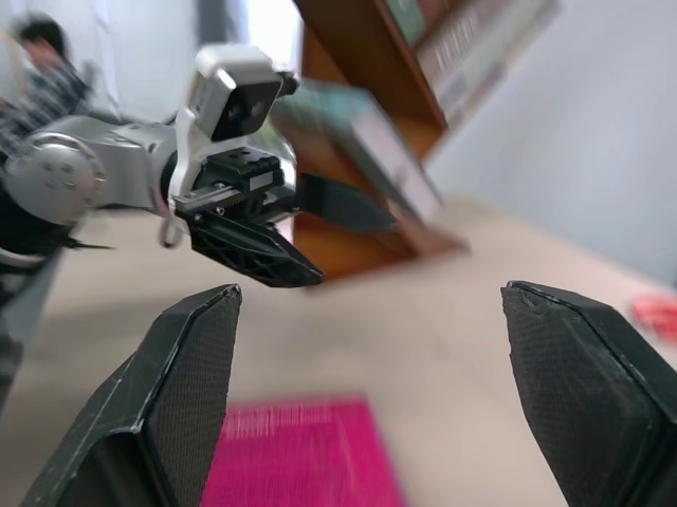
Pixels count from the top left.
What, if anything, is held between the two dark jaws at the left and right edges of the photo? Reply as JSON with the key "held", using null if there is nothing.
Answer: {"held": null}
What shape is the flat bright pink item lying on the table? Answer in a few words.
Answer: Rectangular
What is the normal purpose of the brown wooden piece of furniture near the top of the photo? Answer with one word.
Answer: Storage
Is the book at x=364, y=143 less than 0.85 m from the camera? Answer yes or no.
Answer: Yes.
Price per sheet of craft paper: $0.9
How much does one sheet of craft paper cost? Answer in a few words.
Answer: $0.9
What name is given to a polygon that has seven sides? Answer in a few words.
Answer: A heptagon
